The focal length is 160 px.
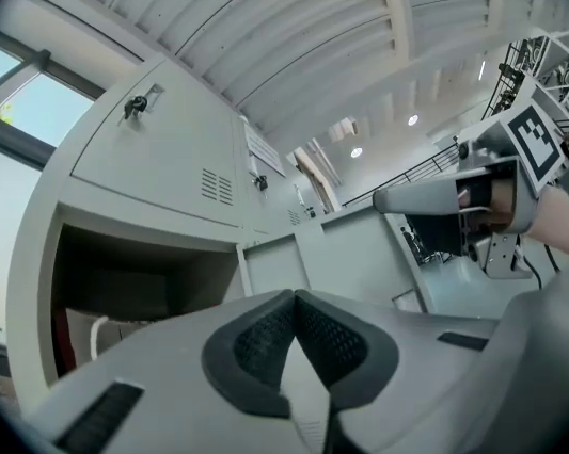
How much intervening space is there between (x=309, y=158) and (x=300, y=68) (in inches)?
156.21

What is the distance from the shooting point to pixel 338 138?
5.04 metres

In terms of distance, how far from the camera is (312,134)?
1534mm

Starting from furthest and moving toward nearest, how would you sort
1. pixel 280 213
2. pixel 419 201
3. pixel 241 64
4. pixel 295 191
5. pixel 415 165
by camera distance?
pixel 415 165, pixel 241 64, pixel 295 191, pixel 280 213, pixel 419 201

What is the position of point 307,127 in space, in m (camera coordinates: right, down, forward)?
(0.234, -1.013, 1.434)

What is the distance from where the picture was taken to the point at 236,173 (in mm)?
345

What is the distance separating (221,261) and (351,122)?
5.41 m

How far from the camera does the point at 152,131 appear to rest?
0.607 ft

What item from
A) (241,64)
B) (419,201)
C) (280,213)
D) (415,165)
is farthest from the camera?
(415,165)

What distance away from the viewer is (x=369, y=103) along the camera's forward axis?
125.2 centimetres

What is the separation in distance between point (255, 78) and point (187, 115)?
1.35 m

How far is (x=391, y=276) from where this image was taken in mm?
207

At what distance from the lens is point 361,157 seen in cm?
609.8

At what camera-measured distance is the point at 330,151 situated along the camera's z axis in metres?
5.71

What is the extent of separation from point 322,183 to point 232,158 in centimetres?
613.8

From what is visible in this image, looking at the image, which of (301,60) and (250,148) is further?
(301,60)

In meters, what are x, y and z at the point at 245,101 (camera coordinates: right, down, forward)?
(-0.400, -1.196, 1.260)

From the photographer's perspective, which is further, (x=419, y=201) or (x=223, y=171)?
(x=223, y=171)

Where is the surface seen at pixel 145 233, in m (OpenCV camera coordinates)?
(-0.162, 0.012, 0.159)

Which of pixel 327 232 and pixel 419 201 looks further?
pixel 327 232

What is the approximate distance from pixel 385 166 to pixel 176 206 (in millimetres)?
7401

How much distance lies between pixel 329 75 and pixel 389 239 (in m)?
1.77

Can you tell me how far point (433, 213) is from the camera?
9.8 cm
